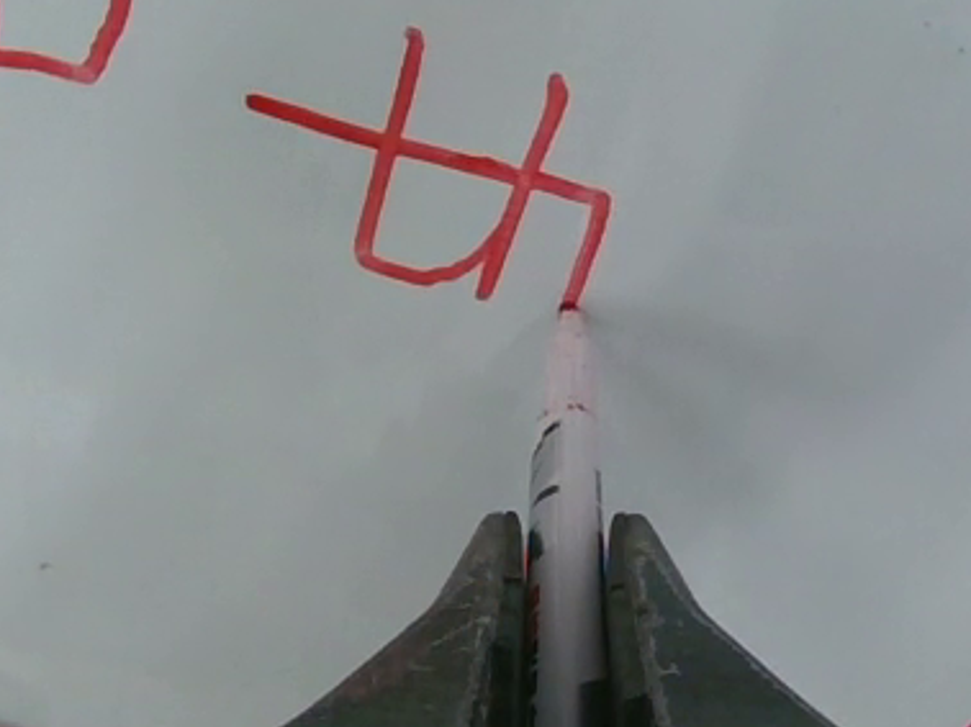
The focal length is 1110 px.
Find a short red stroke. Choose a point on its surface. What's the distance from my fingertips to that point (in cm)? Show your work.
Where the fingertips would meet: at (577, 536), depth ≈ 14.9 cm
Short red stroke: at (391, 142), depth ≈ 17.0 cm
Forward = object depth − fingertip depth = 17.0 − 14.9 = 2.1 cm
Right of the fingertips ≈ -2.9 cm
Down from the fingertips ≈ -5.7 cm
Straight-line distance = √(forward² + right² + down²) = √(2.1² + (-2.9)² + (-5.7)²) = 6.7 cm
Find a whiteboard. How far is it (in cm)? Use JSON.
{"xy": [26, 437], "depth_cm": 22.4}
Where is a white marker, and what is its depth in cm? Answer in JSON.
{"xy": [563, 463], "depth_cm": 14.5}
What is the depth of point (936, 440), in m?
0.198
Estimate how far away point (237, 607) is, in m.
0.255
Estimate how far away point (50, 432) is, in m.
0.222
